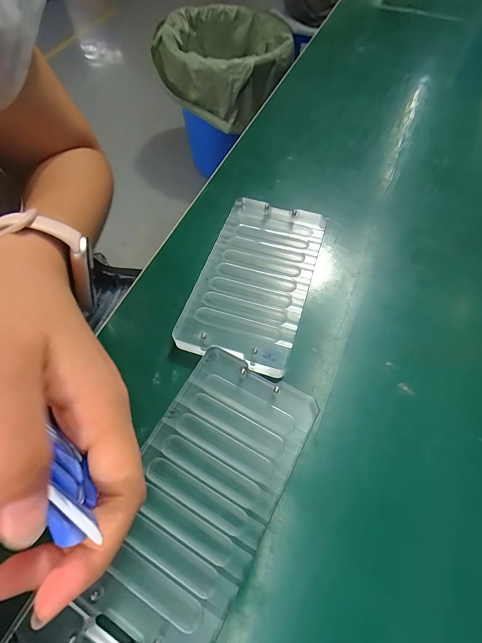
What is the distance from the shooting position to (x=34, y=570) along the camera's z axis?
113 mm

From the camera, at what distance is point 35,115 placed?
23.3 cm

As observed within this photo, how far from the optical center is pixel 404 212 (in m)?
0.26

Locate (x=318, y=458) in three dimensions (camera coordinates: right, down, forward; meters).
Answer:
(0.039, 0.070, 0.168)

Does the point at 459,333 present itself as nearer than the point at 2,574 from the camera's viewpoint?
No

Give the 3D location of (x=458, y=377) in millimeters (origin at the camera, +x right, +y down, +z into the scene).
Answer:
(123, 32, 187)

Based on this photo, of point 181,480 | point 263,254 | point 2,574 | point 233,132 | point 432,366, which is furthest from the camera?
point 233,132

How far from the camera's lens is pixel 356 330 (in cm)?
20.2

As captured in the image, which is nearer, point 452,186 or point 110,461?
point 110,461

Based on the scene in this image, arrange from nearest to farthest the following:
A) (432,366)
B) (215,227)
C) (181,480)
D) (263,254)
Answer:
1. (181,480)
2. (432,366)
3. (263,254)
4. (215,227)

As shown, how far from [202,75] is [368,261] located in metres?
0.97

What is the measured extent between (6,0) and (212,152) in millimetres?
1028

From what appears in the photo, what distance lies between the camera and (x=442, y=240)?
9.35 inches

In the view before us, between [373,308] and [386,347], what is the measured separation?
2.7 cm

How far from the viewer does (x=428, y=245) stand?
23.7 centimetres

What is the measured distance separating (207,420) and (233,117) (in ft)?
3.52

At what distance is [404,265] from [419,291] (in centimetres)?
2.2

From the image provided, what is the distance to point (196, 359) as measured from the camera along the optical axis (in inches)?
7.74

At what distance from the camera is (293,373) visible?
182mm

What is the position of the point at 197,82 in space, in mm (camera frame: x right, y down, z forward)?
(-124, -679, 938)

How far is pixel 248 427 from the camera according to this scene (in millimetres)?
166

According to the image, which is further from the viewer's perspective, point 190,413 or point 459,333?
point 459,333

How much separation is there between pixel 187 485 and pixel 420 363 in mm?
145
